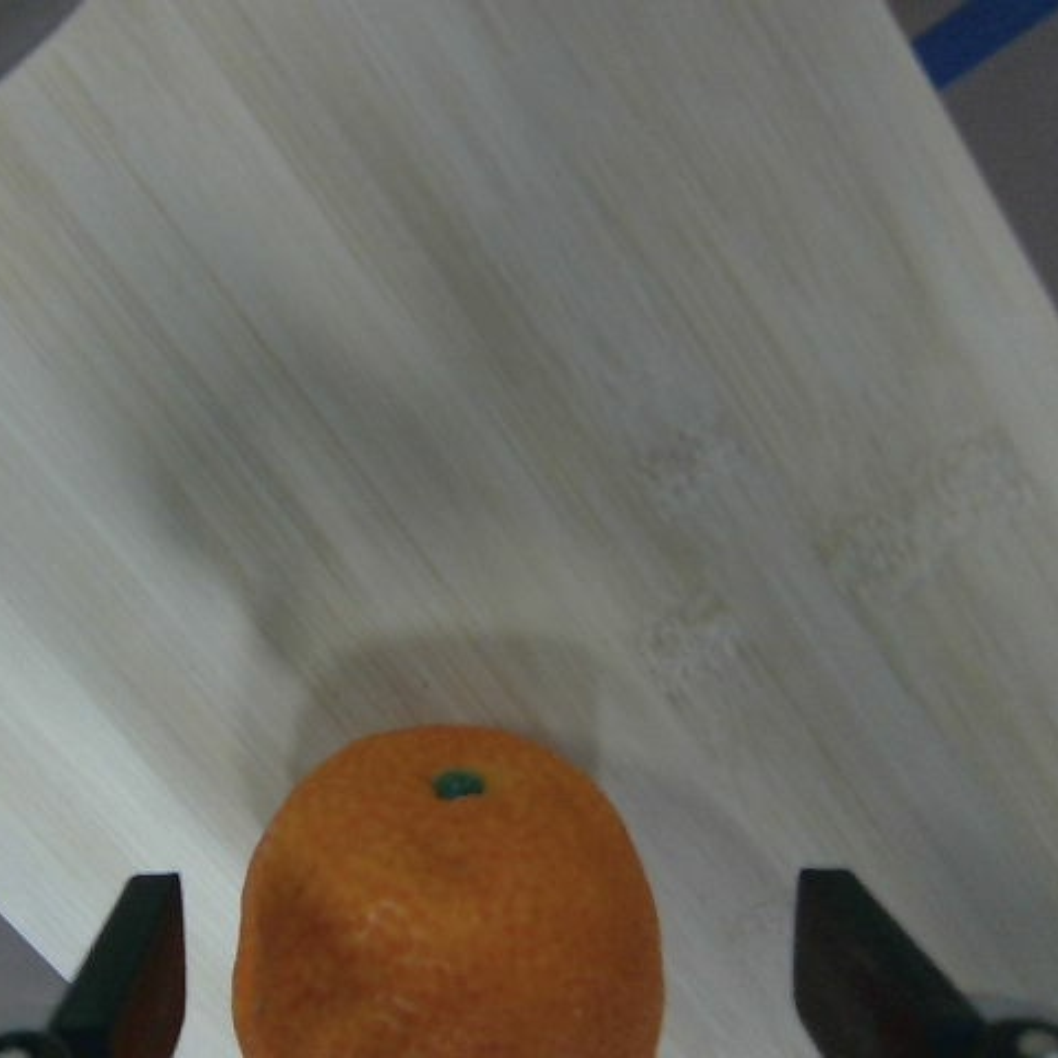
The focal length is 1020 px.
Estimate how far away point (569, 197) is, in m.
0.160
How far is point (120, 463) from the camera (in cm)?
17.8
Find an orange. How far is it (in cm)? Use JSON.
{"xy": [448, 893], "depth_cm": 14.2}
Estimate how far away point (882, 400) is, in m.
0.167
